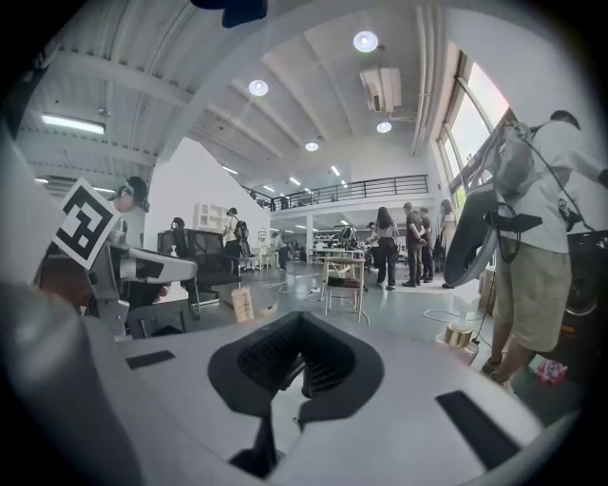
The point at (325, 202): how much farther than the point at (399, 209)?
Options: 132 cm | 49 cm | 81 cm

132 cm

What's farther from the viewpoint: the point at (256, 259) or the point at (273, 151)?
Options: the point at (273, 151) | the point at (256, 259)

the point at (273, 151)

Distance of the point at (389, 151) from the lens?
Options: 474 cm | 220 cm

474 cm

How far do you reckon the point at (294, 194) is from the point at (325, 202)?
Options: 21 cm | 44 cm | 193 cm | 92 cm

193 cm

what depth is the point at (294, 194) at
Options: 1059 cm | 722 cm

722 cm

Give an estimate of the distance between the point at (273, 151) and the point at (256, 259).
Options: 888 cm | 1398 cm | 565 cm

565 cm

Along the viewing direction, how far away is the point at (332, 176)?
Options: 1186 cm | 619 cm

619 cm

